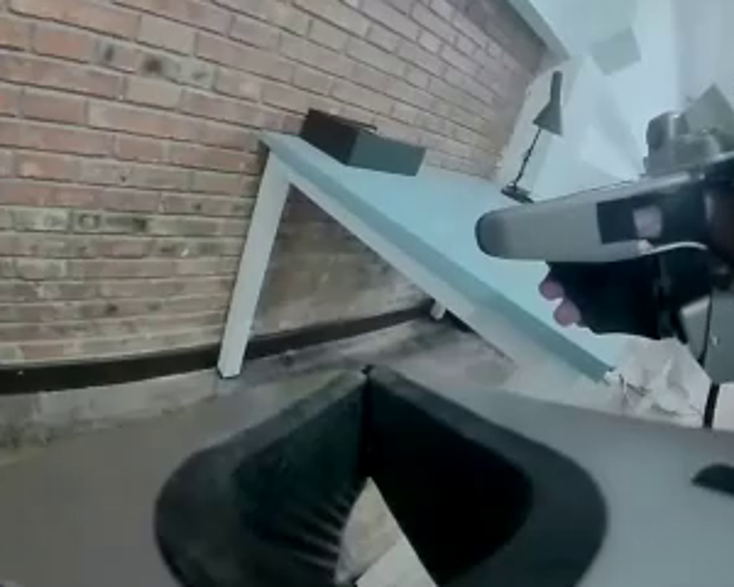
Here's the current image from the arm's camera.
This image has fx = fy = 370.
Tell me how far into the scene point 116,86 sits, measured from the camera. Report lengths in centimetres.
53.7 cm
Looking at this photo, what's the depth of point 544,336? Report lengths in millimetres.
409 mm
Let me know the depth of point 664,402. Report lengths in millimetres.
1875 mm
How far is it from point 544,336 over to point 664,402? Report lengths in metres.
2.197 m
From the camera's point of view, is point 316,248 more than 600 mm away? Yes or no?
yes
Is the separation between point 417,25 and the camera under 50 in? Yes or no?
yes
